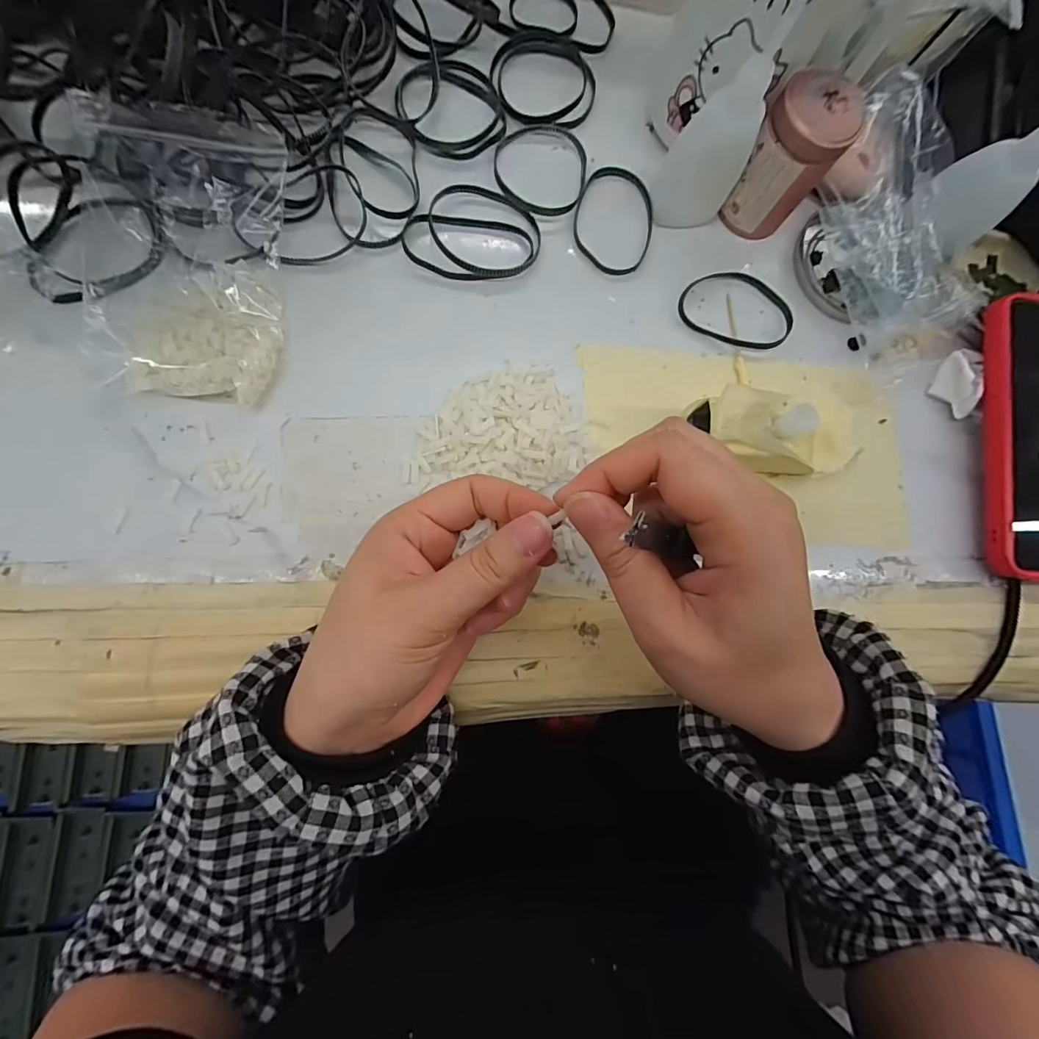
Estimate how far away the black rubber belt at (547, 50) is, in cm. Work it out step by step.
Edge pixels: (489, 78), (594, 78)
Actual size ≈ 6.5 cm
Size in the image = 594 − 489 = 105 px
Focal length ≈ 460 px
Depth = focal length × actual size / size in the image = 460 × 6.5 / 105 = 28.5 cm
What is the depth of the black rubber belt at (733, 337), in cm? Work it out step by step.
Edge pixels: (685, 288), (792, 331)
Actual size ≈ 6.9 cm
Size in the image = √((792 − 685)² + (331 − 288)²) = 115 px
Depth = focal length × actual size / size in the image = 460 × 6.9 / 115 = 27.6 cm
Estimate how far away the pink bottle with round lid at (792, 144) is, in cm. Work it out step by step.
Edge pixels: (850, 80), (724, 225)
Actual size ≈ 10.8 cm
Size in the image = √((850 − 724)² + (225 − 80)²) = 192 px
Depth = focal length × actual size / size in the image = 460 × 10.8 / 192 = 25.9 cm
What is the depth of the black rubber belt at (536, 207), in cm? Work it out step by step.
Edge pixels: (492, 171), (587, 171)
Actual size ≈ 5.6 cm
Size in the image = 587 − 492 = 95 px
Depth = focal length × actual size / size in the image = 460 × 5.6 / 95 = 27.1 cm
